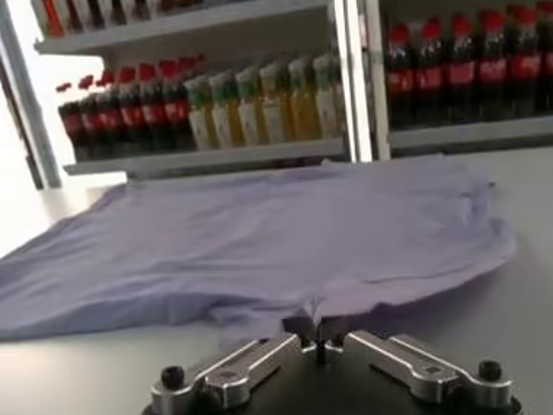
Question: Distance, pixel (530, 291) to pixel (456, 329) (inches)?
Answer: 2.9 in

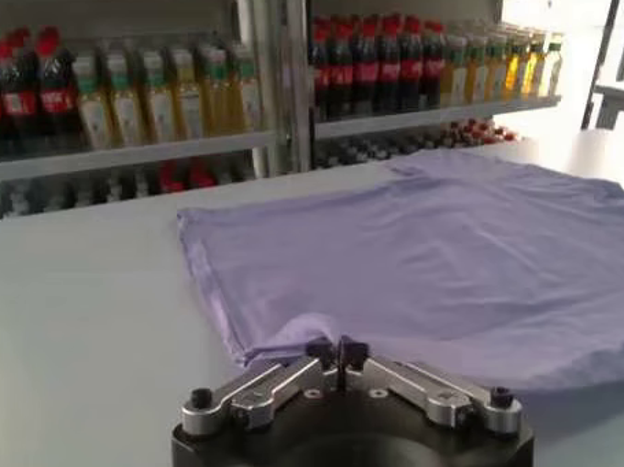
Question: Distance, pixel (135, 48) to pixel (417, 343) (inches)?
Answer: 43.0 in

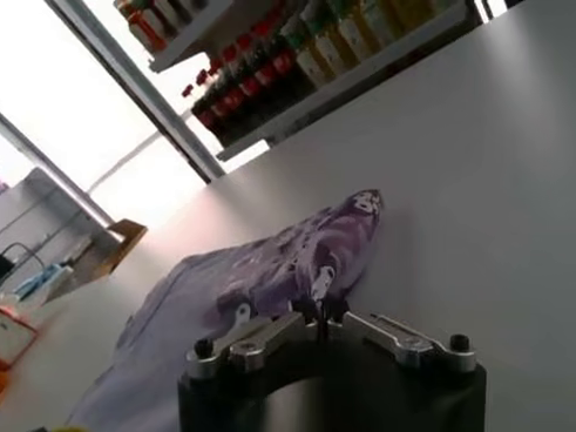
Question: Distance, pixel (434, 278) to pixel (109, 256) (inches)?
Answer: 128.8 in

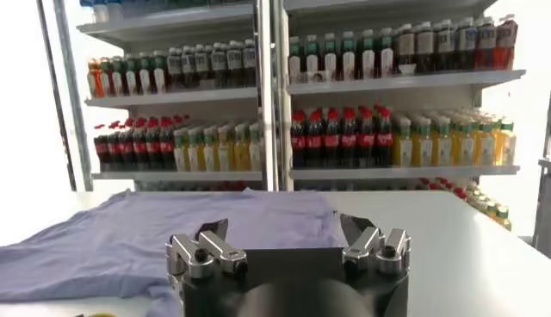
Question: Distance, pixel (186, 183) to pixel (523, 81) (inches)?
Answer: 63.6 in

